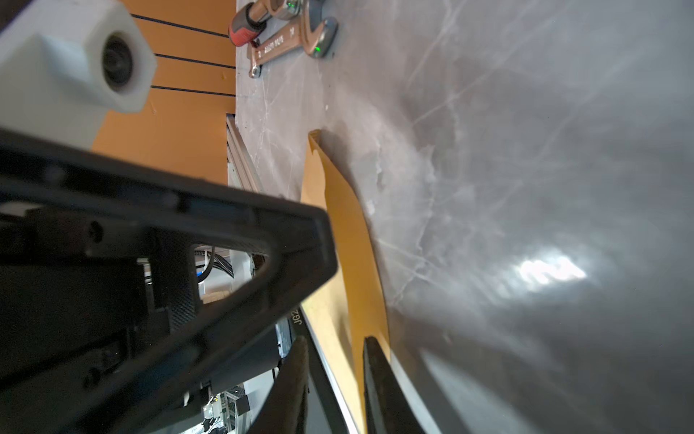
how far away is the point at (171, 307) from the camera in this shot
Tell me briefly.
Answer: Around 5.1 in.
At what distance from the camera does the point at (397, 294) appear? Tell me briefly.
Answer: Somewhere near 3.7 in.
Find the depth of the point at (272, 50). Tell me briefly.
Answer: The depth is 6.6 in.
For this image, determine the depth of the point at (440, 70). Tell me briefly.
Answer: Its depth is about 2.7 in.
Now find how far the point at (440, 70) is from the point at (397, 294). Tell me briefly.
Answer: Just about 2.8 in.
For this image, determine the depth of the point at (50, 262). Tell me briefly.
Answer: It's 3.1 in away.
